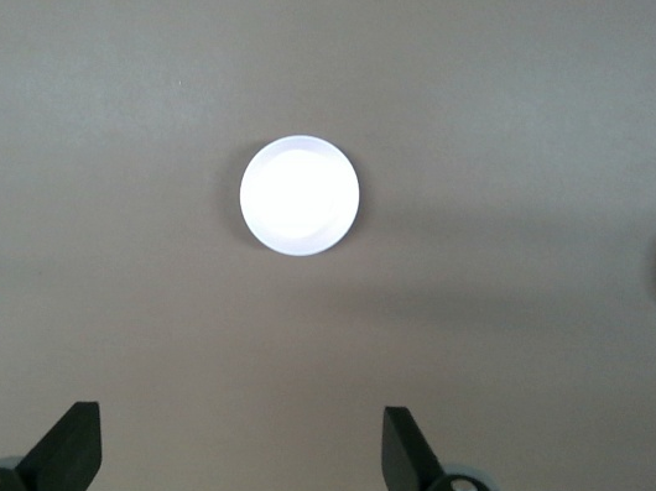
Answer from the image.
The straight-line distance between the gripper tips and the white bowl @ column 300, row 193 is 380 millimeters.
